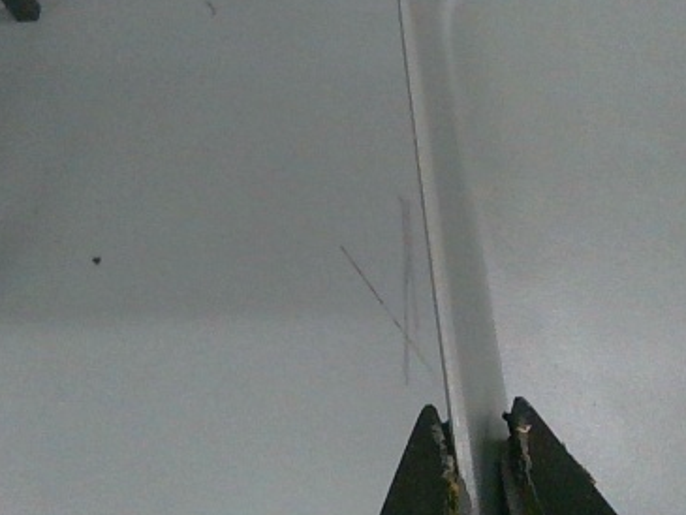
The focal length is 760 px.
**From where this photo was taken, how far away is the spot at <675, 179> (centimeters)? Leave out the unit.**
12.4

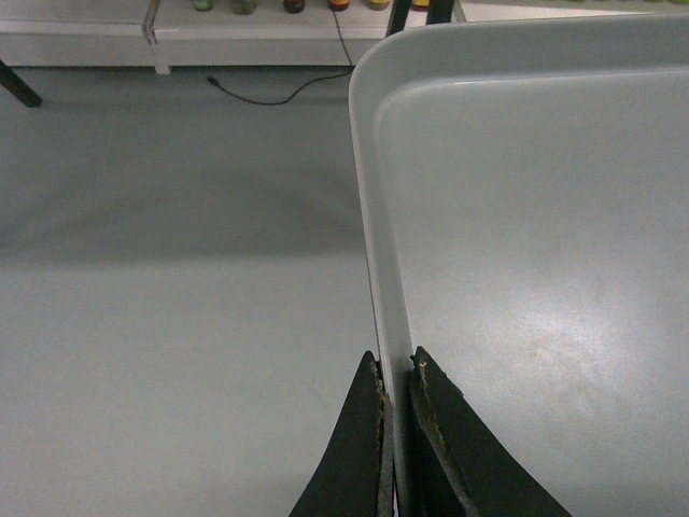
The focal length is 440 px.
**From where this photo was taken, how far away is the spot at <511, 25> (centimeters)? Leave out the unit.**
14.2

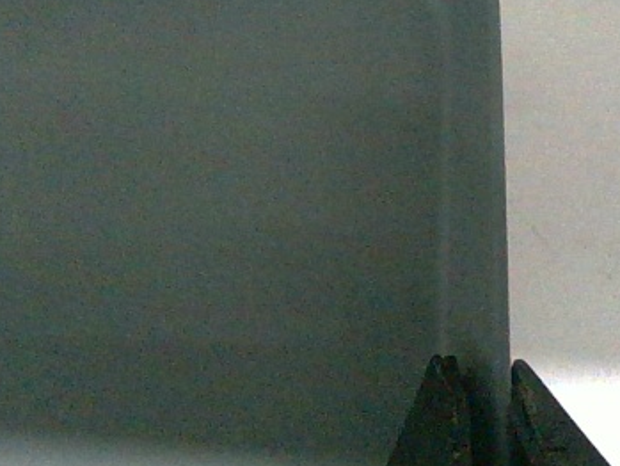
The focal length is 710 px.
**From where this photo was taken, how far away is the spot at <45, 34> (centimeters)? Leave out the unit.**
15.7

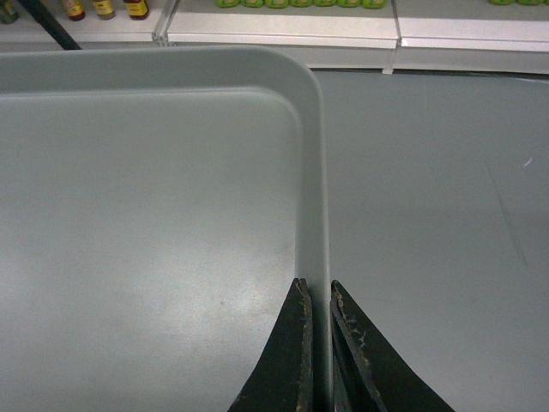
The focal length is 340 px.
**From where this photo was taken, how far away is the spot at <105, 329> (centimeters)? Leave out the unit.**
10.3

